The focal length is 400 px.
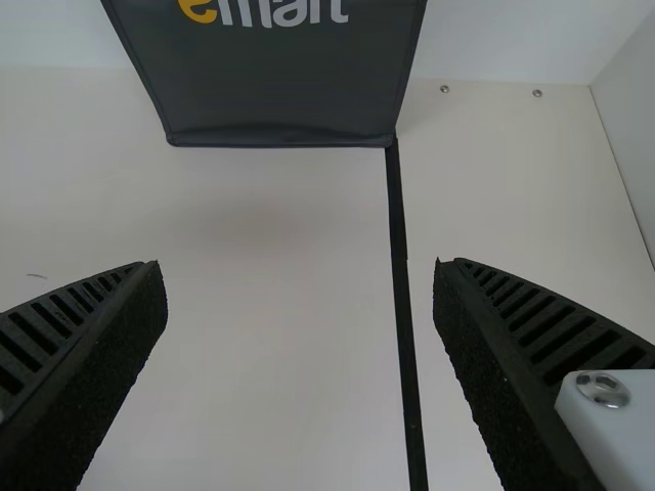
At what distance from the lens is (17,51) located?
1.811ft

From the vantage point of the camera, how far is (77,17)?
0.506 metres

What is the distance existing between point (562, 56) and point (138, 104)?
0.596 meters

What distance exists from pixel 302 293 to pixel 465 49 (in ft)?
1.324

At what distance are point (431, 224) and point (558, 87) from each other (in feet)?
1.073

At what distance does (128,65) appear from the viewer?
1.889ft

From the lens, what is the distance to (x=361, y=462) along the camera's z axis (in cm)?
38.0

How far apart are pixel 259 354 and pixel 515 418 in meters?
0.374

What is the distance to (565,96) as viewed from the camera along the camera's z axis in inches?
23.42

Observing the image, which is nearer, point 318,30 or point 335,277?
point 318,30

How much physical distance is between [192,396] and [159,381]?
0.127 feet

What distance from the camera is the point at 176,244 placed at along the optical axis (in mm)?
467

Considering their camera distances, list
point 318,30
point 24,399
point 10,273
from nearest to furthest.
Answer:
point 24,399, point 318,30, point 10,273

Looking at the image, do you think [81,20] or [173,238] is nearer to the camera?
[173,238]

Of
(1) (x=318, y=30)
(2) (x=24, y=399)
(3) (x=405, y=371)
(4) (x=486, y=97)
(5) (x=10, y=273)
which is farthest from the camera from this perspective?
(4) (x=486, y=97)

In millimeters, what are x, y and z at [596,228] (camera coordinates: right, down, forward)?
(338, -21, 502)

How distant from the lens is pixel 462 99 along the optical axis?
0.582 m

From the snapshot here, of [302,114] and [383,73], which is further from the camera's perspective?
[302,114]

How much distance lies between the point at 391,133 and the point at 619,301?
33.8 cm

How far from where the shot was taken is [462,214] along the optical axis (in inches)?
19.73

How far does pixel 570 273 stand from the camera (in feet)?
1.554

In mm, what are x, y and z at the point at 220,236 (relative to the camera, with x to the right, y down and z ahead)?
(-127, -10, 474)

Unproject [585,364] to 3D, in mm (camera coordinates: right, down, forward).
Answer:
(46, 22, 72)
